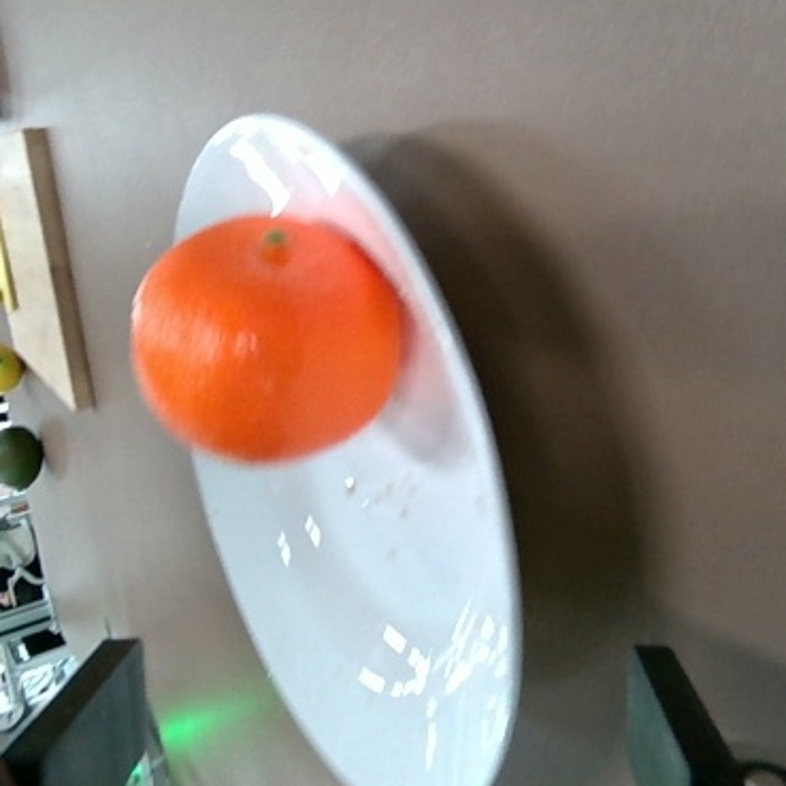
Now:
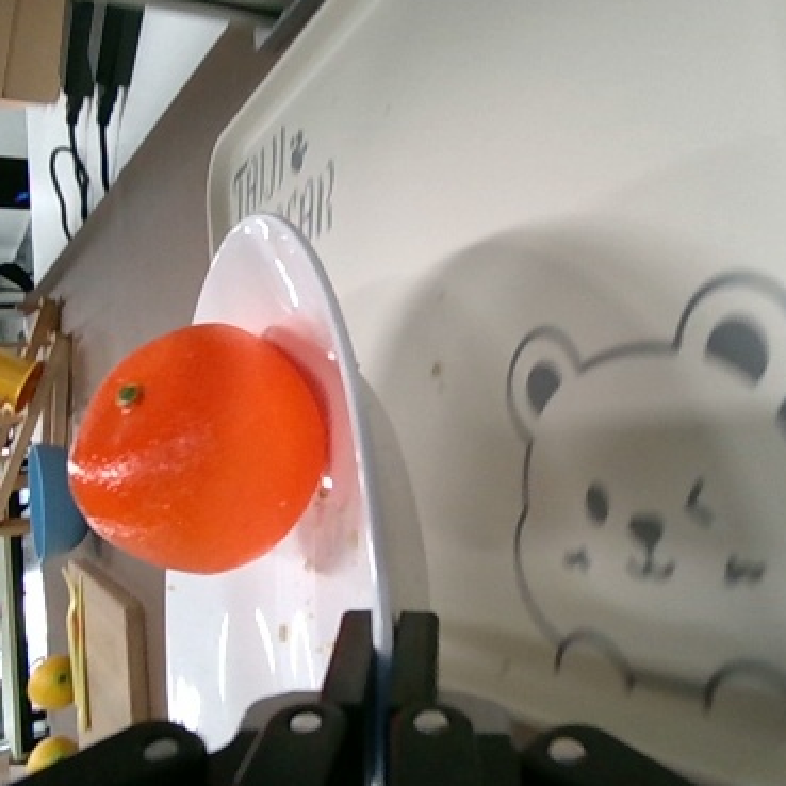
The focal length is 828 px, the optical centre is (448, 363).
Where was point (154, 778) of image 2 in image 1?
on the gripper
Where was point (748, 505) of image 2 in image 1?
out of view
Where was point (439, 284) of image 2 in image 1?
out of view
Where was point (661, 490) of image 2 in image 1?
out of view
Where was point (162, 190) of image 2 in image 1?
out of view
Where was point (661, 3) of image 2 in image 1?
out of view
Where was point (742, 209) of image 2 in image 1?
out of view
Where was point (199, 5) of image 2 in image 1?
out of view
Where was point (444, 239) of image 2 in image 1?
out of view
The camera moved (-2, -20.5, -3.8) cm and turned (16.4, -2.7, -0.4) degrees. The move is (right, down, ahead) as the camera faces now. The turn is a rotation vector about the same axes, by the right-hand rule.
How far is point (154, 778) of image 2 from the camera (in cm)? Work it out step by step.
Match in image 1: it moves with the camera, so can't triangulate
Depth by eye ≈ 10.4 cm
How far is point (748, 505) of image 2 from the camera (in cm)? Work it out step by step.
Match in image 1: out of view, so can't triangulate
Depth by eye ≈ 17.5 cm
